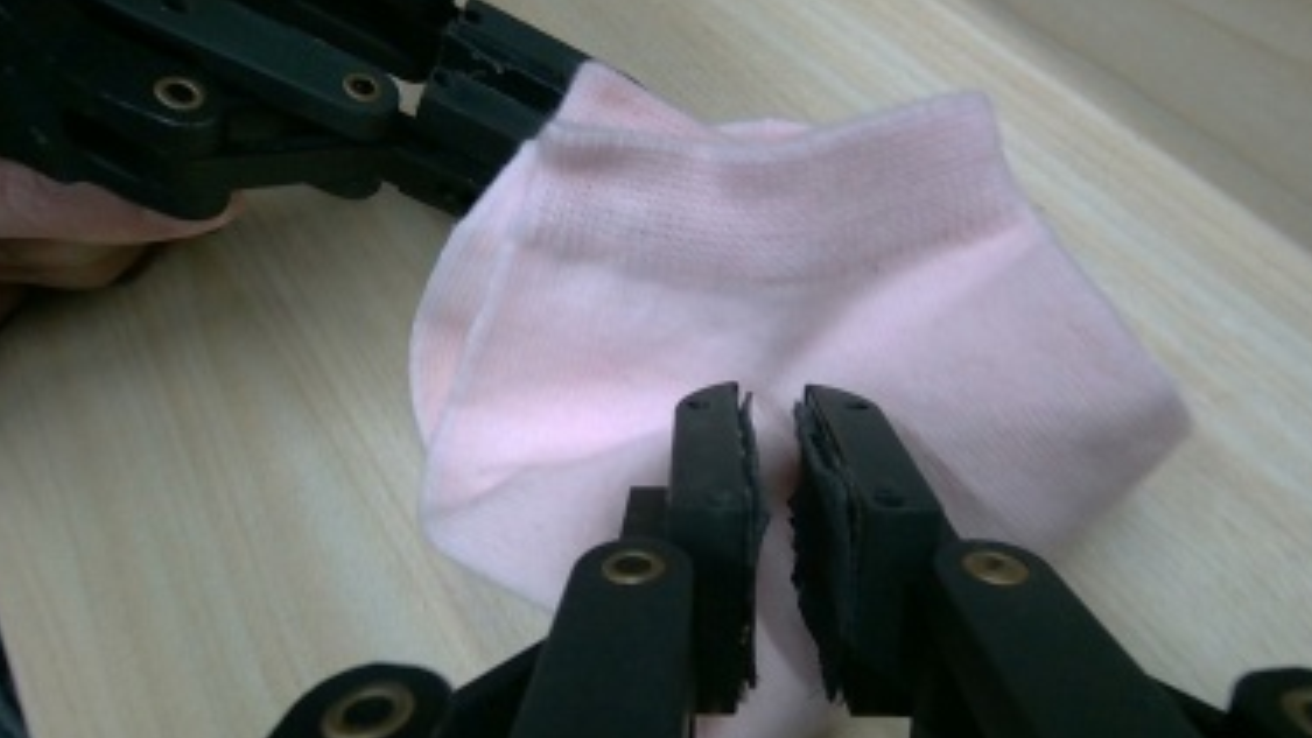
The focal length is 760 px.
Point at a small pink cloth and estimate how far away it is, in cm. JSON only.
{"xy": [774, 257], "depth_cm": 9.2}
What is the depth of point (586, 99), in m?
0.100
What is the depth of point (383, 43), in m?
0.125
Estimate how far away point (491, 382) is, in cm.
9.9
